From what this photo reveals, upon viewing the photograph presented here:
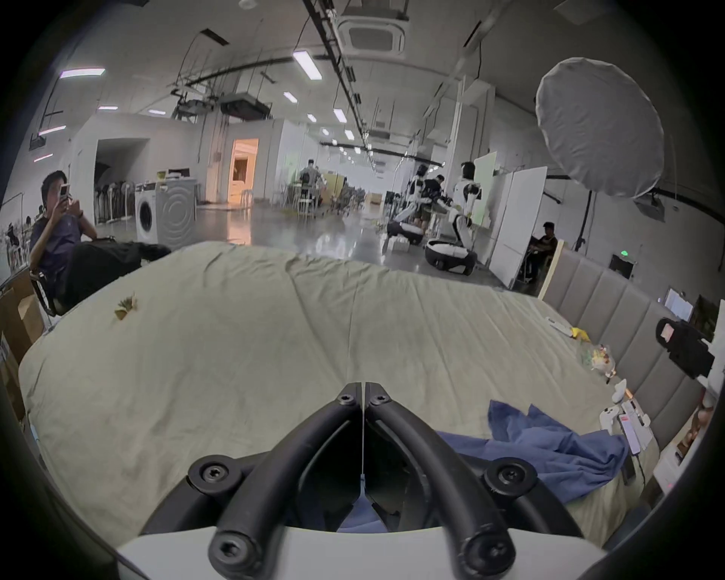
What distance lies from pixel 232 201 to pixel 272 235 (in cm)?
449.3

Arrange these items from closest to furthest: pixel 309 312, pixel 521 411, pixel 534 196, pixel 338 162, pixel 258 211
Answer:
pixel 521 411, pixel 309 312, pixel 534 196, pixel 258 211, pixel 338 162

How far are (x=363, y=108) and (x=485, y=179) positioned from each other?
208.66 inches

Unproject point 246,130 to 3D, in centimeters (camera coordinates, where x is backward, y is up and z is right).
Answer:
(-511.7, 532.2, -386.5)

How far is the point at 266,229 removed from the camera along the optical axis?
364.9 centimetres

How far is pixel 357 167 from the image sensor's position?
6.41m

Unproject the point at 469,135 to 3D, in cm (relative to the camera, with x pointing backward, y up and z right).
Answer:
(-445.3, 431.1, 294.1)

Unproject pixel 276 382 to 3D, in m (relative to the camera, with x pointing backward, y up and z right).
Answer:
(-0.329, -0.157, -0.147)

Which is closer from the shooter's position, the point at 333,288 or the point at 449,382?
the point at 449,382

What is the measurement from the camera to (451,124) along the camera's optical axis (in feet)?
16.79

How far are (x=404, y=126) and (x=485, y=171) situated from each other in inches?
171.37

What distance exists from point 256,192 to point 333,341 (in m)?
7.34

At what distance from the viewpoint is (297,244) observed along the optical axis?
3.04 meters

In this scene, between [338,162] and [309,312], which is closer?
[309,312]

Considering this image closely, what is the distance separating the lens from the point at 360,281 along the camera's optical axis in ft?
2.59

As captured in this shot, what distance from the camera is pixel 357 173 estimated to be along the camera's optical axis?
646.1 centimetres

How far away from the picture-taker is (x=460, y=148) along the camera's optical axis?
183.02 inches

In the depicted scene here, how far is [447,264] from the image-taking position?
8.995 feet

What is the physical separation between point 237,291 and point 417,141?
7.84 meters

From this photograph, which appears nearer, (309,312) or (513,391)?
(513,391)

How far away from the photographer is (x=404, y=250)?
11.228 feet

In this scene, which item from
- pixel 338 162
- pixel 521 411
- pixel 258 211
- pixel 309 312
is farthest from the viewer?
pixel 338 162

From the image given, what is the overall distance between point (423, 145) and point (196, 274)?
770.2 cm
